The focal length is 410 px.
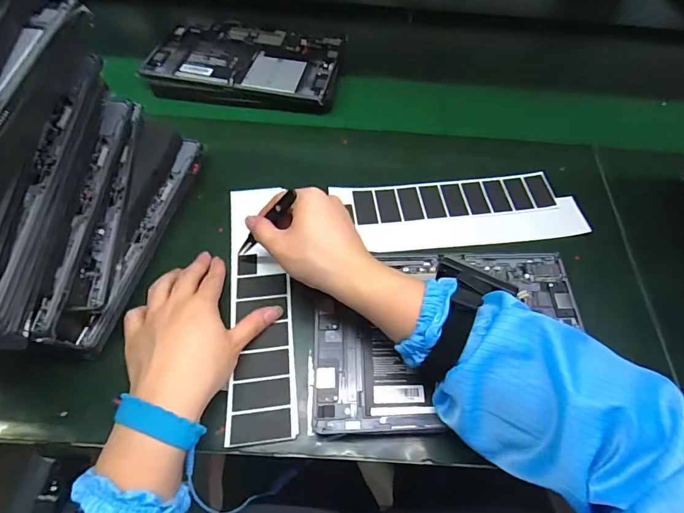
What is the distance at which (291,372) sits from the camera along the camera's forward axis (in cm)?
37.5

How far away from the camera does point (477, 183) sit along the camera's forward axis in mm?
489

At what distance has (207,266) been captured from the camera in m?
0.416

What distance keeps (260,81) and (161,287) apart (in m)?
0.331

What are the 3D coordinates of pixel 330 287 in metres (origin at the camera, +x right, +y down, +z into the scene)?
(-0.008, 0.024, 0.321)

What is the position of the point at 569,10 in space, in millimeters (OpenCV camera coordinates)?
(589, -637, 1014)

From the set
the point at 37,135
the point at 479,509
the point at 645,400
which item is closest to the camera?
the point at 645,400

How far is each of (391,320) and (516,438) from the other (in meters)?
0.119

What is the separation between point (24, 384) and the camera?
1.254 ft

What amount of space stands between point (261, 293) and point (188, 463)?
0.514 ft

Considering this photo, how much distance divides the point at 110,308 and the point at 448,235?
336 mm

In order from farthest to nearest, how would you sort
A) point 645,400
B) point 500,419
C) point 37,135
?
point 37,135 → point 500,419 → point 645,400

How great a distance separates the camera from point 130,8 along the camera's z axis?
812mm

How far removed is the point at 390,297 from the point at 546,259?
20.5cm

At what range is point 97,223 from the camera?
1.309ft

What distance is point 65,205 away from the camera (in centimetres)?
35.6

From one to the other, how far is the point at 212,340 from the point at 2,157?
0.186 m

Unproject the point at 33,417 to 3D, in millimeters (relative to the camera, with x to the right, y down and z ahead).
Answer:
(-257, 135, 365)

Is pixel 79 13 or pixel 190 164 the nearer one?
pixel 79 13

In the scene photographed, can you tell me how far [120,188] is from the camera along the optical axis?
42.2 centimetres

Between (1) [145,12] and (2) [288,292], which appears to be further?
(1) [145,12]

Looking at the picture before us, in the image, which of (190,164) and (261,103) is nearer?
(190,164)

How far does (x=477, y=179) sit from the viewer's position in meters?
0.492
